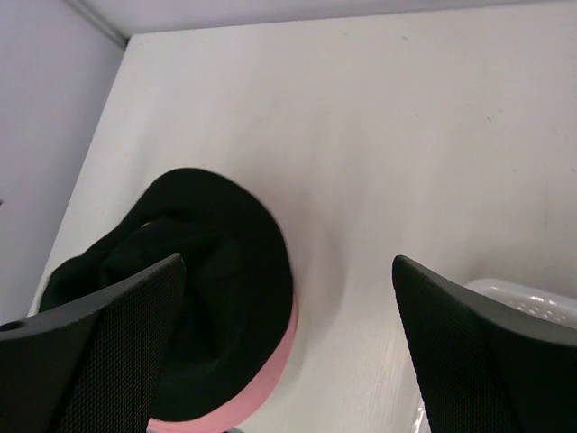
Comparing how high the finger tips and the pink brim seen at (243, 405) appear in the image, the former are higher.
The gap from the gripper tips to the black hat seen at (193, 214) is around 23.2 cm.
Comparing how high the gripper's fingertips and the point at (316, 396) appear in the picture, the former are higher.
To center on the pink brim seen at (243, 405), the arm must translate left.
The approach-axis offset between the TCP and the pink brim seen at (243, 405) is 1.0 cm.
